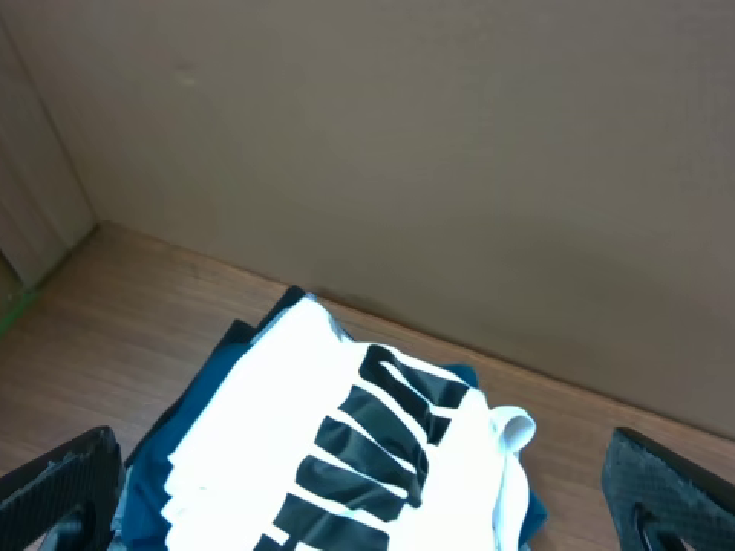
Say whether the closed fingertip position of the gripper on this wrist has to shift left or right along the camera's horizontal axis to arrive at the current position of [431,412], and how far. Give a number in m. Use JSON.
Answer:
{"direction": "right", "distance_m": 0.044}

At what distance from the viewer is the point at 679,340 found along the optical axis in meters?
0.418

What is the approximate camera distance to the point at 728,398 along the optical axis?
17.87 inches

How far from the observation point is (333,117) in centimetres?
36.4

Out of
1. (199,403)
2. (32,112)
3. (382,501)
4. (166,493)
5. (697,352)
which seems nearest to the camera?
(382,501)

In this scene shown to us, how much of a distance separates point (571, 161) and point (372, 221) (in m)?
0.172

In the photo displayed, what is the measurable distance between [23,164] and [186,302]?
0.685ft

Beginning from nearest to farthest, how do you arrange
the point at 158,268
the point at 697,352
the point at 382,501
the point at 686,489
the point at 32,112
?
the point at 686,489, the point at 382,501, the point at 697,352, the point at 32,112, the point at 158,268

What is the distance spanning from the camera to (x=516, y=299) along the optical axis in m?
0.449

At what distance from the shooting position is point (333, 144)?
38.5cm

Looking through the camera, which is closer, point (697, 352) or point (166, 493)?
point (166, 493)

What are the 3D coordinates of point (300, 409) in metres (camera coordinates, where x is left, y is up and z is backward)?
(0.046, -0.091, -0.339)

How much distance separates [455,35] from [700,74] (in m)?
0.132

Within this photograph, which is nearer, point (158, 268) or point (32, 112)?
point (32, 112)

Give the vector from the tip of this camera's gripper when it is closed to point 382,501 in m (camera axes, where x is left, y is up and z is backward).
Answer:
(-0.010, -0.104, -0.207)

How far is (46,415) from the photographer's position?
1.518 feet

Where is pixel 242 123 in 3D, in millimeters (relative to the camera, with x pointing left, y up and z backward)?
(101, 123, -402)

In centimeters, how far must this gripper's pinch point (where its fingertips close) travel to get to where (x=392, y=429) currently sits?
24.0

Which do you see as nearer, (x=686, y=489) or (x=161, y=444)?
(x=686, y=489)

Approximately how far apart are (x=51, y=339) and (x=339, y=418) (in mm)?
361

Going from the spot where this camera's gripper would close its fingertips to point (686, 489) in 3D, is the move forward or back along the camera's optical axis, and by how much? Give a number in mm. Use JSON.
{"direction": "back", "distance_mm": 24}

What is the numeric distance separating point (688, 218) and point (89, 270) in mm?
584

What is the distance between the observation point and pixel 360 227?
0.448 m

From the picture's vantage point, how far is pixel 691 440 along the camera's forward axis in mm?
492

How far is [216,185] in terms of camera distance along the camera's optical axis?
47.6 centimetres

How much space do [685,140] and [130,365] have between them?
504 millimetres

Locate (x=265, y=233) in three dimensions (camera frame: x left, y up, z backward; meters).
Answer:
(0.104, 0.043, -0.507)
